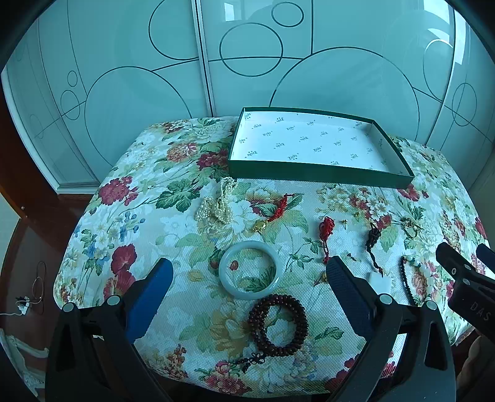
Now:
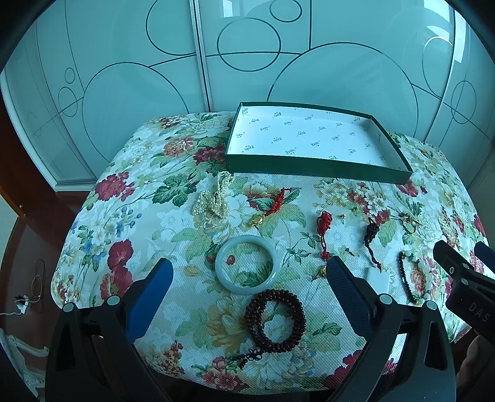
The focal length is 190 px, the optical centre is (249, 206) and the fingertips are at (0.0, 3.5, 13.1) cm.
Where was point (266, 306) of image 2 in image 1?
[269, 310]
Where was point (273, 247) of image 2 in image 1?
[276, 253]
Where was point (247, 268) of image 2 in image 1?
[250, 273]
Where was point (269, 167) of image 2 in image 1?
[272, 173]
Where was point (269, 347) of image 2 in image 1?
[272, 351]
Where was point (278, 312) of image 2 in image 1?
[281, 316]
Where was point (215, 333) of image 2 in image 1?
[218, 338]
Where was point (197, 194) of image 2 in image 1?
[201, 199]
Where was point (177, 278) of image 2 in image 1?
[181, 283]
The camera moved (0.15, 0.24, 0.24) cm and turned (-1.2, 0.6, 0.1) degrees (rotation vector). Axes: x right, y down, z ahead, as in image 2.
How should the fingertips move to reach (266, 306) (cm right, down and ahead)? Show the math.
In image 1: (269, 310)
Lens distortion: too large to triangulate
Depth by eye ≈ 17.4 cm
Right of the camera ≈ 1.7 cm
Down from the camera ≈ 10.1 cm
Offset = (right, down, depth) - fingertips = (1.7, 10.1, 17.4) - (0.0, 3.5, 13.1) = (1.7, 6.6, 4.3) cm
Between the fingers? no
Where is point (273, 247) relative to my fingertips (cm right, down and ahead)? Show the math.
In image 1: (276, 253)
Lens distortion: small
With the camera's turn undone = (276, 253) rotated by (1.2, -0.6, -0.1) degrees = (274, 249)
Shift in y = 249 - 247 = 2 px, too small to triangulate
Depth by eye ≈ 20.6 cm
Right of the camera = (x - centre x) * depth / focal length = (273 - 249) * 20.6 / 190 = 2.6 cm
Down from the camera = (y - centre y) * depth / focal length = (247 - 206) * 20.6 / 190 = 4.4 cm
Offset = (right, down, depth) - fingertips = (2.6, 4.4, 20.6) - (0.0, 3.5, 13.1) = (2.6, 0.9, 7.5) cm
Between the fingers? no
